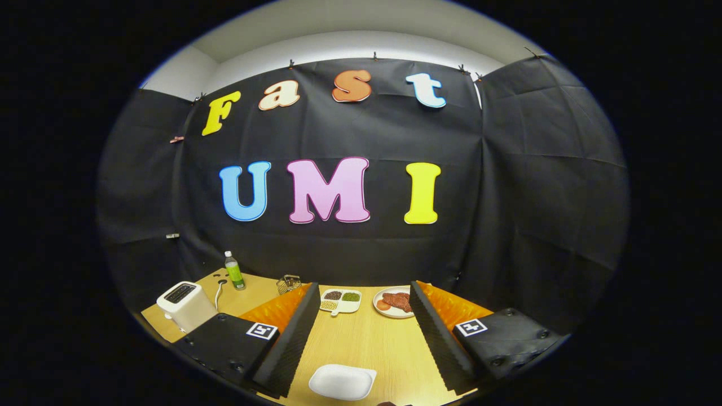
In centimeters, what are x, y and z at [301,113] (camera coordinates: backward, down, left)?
(-76.1, -55.1, 32.1)

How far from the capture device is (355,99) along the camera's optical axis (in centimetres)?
76.8

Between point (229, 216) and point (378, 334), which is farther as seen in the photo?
point (229, 216)

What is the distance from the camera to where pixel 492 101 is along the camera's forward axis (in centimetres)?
68.4

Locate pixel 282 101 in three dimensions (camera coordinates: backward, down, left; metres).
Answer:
(-0.755, -0.676, 0.452)

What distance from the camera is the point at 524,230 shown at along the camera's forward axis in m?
0.571

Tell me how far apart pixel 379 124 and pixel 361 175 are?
0.980ft

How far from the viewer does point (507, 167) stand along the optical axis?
666 mm

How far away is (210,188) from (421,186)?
116.4 centimetres

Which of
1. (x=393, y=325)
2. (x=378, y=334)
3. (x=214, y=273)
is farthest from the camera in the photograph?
(x=214, y=273)

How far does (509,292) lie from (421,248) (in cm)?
52.7

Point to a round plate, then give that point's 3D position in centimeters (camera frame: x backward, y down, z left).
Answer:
(393, 303), at (-58.0, 38.0, -9.9)

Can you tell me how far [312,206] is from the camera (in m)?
0.811

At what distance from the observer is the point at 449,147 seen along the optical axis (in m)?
0.795

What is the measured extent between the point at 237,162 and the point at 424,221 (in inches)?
40.23

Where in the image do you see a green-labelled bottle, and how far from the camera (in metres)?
(234, 270), 0.631 metres

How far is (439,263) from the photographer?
33.45 inches

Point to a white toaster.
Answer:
[185,304]

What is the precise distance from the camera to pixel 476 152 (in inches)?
31.43

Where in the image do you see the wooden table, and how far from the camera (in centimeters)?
(366,344), 39.6 centimeters

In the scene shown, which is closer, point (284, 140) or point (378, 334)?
point (378, 334)

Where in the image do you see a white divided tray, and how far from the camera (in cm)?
(340, 300), 62.8 cm
